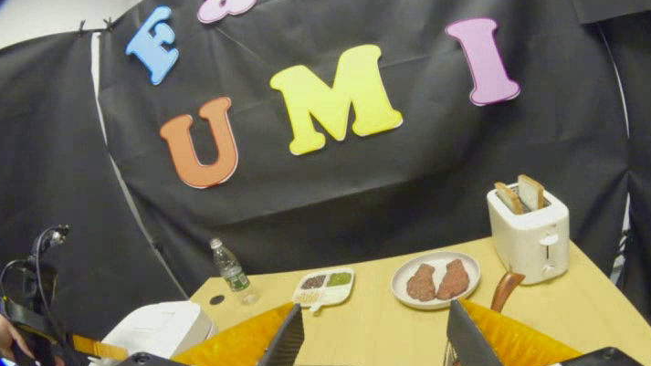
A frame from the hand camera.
Of the surface at (x=516, y=216) and the surface at (x=479, y=97), the camera is farther from the surface at (x=479, y=97).
Along the camera's viewing axis, the surface at (x=494, y=155) is 0.752 metres out.
Comparing the surface at (x=382, y=27) with the surface at (x=122, y=250), the object at greater depth is the surface at (x=122, y=250).
From the lens, the surface at (x=130, y=182) is about 0.956 metres away.
In this image, the depth of the surface at (x=146, y=292) is roughly 0.977 metres.
A straight line from the surface at (x=479, y=97) to the surface at (x=146, y=292) would be 1.452 metres long.
